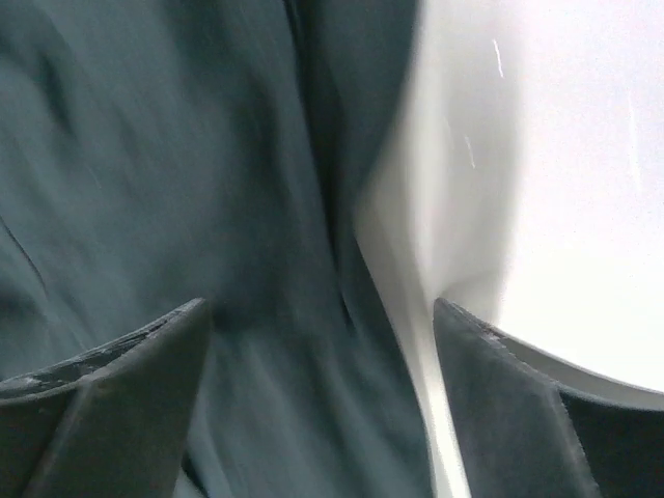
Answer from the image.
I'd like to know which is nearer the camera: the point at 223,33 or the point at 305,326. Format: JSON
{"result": "point at 223,33"}

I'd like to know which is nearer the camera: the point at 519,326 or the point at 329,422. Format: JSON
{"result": "point at 519,326"}

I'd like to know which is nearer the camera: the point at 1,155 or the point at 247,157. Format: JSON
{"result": "point at 247,157"}

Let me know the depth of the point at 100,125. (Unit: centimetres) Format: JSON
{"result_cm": 15.4}

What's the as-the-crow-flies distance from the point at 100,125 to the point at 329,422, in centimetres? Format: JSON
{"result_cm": 15.0}

